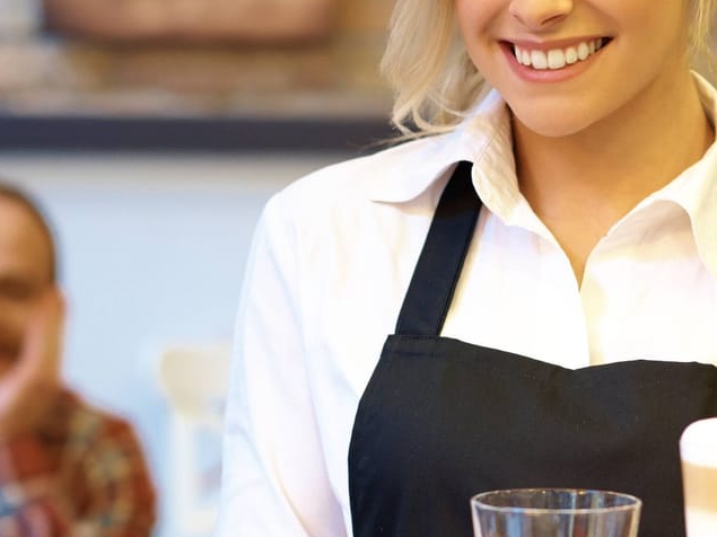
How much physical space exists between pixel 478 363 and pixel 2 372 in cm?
168

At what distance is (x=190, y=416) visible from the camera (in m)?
3.55

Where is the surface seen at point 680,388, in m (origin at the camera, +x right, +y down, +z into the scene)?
(0.22, 0.08, 1.38)

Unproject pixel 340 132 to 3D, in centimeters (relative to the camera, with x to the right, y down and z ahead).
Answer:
(-3, -24, 370)

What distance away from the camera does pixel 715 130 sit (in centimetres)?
153

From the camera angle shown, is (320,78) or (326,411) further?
(320,78)

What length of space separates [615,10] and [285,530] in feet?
1.40

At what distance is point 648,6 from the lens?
1382mm

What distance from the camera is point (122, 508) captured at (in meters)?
2.94

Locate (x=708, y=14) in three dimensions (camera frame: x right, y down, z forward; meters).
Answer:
(0.26, -0.19, 1.52)

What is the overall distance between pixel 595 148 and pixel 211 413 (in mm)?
2123

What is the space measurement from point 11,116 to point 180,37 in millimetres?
322

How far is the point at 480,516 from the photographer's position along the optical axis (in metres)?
1.22

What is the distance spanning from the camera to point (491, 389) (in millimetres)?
1405

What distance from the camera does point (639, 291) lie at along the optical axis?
1.47 metres

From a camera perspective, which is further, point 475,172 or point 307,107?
point 307,107

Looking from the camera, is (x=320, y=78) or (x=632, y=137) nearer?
(x=632, y=137)

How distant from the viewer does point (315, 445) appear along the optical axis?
148 cm

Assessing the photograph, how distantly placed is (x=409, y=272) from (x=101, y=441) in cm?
156

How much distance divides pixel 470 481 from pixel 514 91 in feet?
0.86

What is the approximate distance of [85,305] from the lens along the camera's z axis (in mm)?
3760
